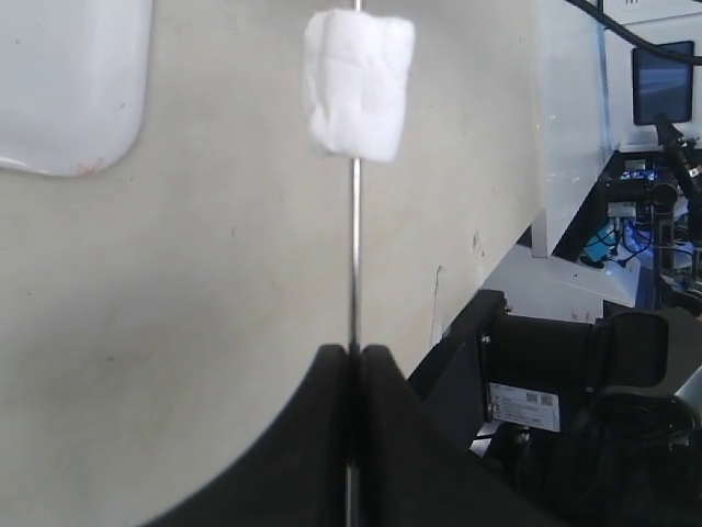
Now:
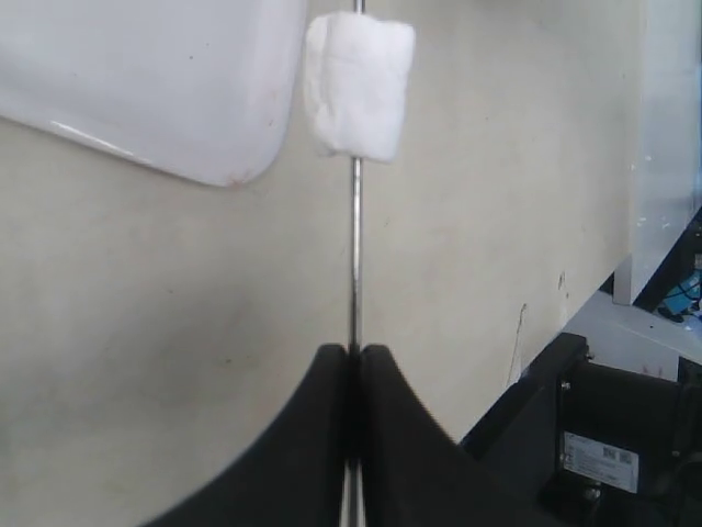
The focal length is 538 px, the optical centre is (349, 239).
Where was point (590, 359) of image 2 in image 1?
[509, 311]
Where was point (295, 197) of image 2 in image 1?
[168, 181]
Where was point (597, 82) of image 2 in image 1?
[492, 45]
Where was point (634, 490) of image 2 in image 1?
[557, 429]
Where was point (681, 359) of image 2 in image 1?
[605, 302]
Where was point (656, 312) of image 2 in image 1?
[579, 261]
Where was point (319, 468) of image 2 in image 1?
on the gripper
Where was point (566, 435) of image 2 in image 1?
[491, 386]
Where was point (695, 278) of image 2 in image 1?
[611, 226]
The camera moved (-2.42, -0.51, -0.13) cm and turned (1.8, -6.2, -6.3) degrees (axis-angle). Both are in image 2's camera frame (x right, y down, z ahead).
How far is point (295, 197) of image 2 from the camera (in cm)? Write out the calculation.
In image 1: (168, 181)
Lens distortion: small
Corrected for the turn = (168, 181) rotated by (-1.8, 6.2, 6.3) degrees = (237, 184)
Disparity in x = 237 - 295 = -58 px
Pixels from centre = 237 - 349 = -112 px
Depth = (focal length · move right - pixels from centre · move ahead) / disparity = (538 · (-2.42) - (-112) · (-0.13)) / (-58) = (-1301.96 - 14.56) / (-58) = -1316.52 / (-58) = 22.7 cm
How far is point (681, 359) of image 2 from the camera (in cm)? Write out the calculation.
In image 1: (605, 302)
Lens distortion: small
Corrected for the turn = (605, 302) rotated by (-1.8, 6.2, 6.3) degrees = (672, 356)
Disparity in x = 672 - 681 = -9 px, too small to triangulate
Estimated depth ≈ 147.5 cm
